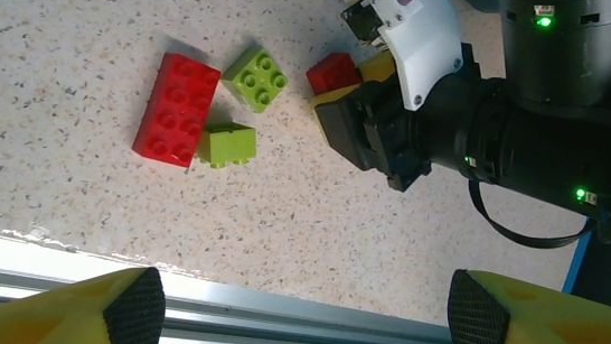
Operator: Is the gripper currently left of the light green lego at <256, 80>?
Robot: No
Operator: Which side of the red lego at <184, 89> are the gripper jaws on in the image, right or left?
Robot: Right
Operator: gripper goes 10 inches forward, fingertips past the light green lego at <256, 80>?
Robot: Yes
